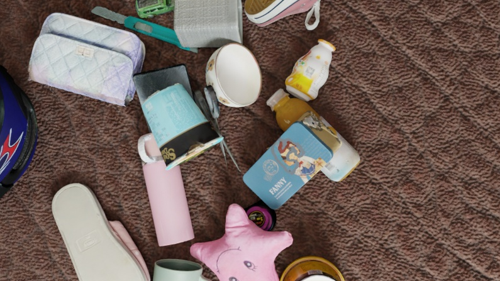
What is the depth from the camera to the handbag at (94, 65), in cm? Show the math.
Opposite edges: (35, 40), (141, 70)
True size across the line of sight ≈ 20.0 cm
Size in pixels = sqrt((141 - 35)^2 + (70 - 40)^2) = 110 px
Focal length ≈ 580 px
Distance from the camera = focal length * true size / size in pixels = 580 * 20.0 / 110 = 105.5 cm
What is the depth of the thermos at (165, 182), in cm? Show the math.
Opposite edges: (150, 133), (174, 244)
True size across the line of sight ≈ 20.2 cm
Size in pixels = sqrt((174 - 150)^2 + (244 - 133)^2) = 114 px
Distance from the camera = focal length * true size / size in pixels = 580 * 20.2 / 114 = 102.8 cm
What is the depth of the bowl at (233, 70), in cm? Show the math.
Opposite edges: (234, 42), (234, 107)
True size across the line of sight ≈ 11.6 cm
Size in pixels = 107 - 42 = 65 px
Distance from the camera = focal length * true size / size in pixels = 580 * 11.6 / 65 = 103.5 cm
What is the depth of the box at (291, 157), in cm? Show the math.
Opposite edges: (258, 196), (327, 127)
True size across the line of sight ≈ 16.7 cm
Size in pixels = sqrt((327 - 258)^2 + (196 - 127)^2) = 98 px
Distance from the camera = focal length * true size / size in pixels = 580 * 16.7 / 98 = 98.8 cm
